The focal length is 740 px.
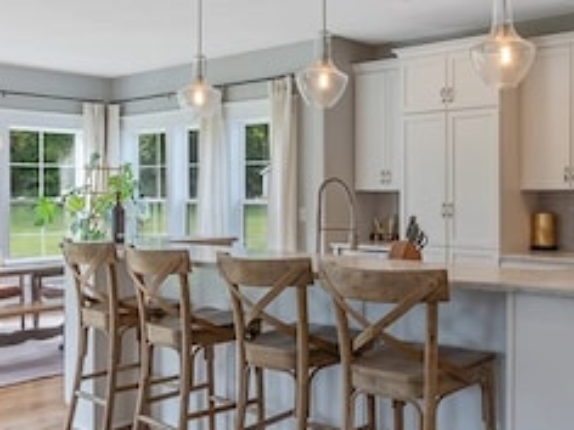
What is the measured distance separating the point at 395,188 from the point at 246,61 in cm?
201

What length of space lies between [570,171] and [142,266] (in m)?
3.07

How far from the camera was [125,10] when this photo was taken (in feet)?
17.9

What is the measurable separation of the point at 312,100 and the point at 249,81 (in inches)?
127

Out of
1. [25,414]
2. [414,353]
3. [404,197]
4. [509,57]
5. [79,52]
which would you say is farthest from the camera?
[79,52]

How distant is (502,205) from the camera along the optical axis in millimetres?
5025

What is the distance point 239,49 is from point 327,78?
3.36 metres

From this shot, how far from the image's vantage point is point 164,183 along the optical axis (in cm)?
814

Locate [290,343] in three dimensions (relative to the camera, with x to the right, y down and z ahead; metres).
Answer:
(0.03, 0.52, 3.02)

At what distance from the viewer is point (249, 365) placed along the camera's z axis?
119 inches

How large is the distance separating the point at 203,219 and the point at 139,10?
2.55m

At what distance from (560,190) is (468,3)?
149 centimetres

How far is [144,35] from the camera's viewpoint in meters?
6.27

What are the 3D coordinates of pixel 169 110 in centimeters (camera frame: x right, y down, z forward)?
(-121, -110, 792)

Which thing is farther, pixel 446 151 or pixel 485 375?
pixel 446 151

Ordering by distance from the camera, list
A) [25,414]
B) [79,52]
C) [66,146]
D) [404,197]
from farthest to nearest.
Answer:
[66,146]
[79,52]
[404,197]
[25,414]

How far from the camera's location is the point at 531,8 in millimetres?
5026

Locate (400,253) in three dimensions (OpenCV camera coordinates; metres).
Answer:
(0.49, 0.17, 3.12)

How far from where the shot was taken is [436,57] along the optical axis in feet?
17.7

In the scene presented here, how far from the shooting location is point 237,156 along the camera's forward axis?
7215 millimetres

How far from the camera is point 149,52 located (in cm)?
703

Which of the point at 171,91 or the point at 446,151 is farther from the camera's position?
the point at 171,91

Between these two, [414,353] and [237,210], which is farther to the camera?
[237,210]
